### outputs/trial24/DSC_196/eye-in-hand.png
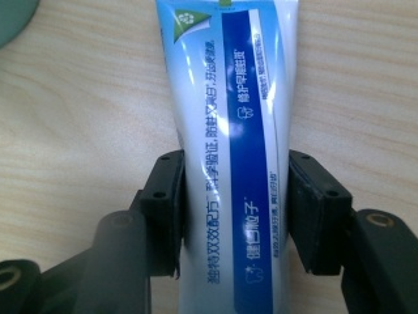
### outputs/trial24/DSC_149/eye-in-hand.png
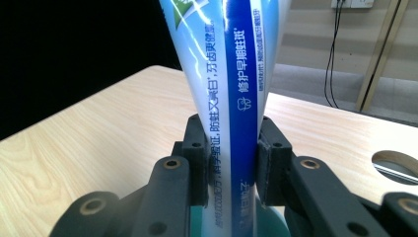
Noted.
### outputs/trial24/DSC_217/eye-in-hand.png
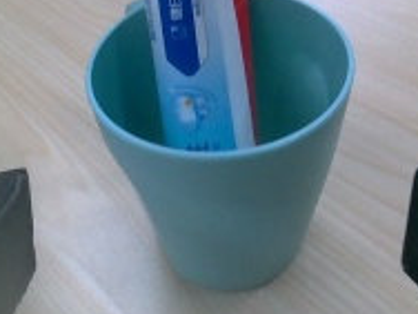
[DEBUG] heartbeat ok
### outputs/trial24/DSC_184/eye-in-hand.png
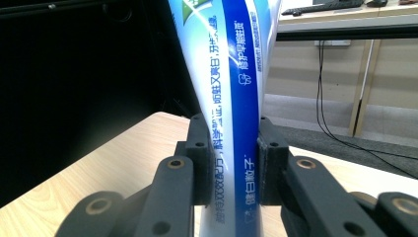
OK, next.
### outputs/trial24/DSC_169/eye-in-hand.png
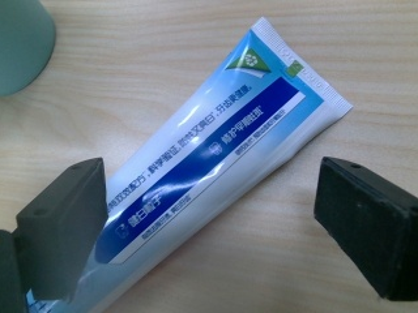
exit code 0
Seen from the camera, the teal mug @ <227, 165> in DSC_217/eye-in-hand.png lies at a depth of 5 inches.
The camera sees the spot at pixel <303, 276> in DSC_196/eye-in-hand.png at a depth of 4 inches.
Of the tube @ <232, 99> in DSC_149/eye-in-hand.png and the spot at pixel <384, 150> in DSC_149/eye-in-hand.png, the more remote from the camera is the spot at pixel <384, 150> in DSC_149/eye-in-hand.png.
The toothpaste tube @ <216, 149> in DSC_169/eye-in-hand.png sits 5 inches from the camera.
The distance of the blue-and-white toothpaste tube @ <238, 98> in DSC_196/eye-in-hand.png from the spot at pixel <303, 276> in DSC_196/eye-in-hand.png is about 3 inches.
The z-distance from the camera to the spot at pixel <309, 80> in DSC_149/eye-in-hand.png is 57 inches.
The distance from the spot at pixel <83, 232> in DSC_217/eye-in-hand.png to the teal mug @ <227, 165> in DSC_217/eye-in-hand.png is 5 inches.
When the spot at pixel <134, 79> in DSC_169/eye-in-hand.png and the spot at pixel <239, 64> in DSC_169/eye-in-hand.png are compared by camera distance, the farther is the spot at pixel <134, 79> in DSC_169/eye-in-hand.png.
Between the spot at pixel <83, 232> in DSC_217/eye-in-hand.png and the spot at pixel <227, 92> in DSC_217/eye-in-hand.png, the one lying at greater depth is the spot at pixel <83, 232> in DSC_217/eye-in-hand.png.
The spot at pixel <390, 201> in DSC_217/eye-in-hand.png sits 9 inches from the camera.
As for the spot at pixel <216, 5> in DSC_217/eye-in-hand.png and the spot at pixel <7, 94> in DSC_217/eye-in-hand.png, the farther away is the spot at pixel <7, 94> in DSC_217/eye-in-hand.png.
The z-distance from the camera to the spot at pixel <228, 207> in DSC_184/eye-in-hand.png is 3 inches.
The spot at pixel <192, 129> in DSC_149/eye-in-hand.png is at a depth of 4 inches.
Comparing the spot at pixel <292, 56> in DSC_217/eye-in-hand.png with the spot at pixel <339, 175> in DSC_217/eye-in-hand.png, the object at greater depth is the spot at pixel <339, 175> in DSC_217/eye-in-hand.png.
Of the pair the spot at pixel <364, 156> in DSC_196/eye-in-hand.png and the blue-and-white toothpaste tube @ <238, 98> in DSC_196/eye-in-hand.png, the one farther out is the spot at pixel <364, 156> in DSC_196/eye-in-hand.png.
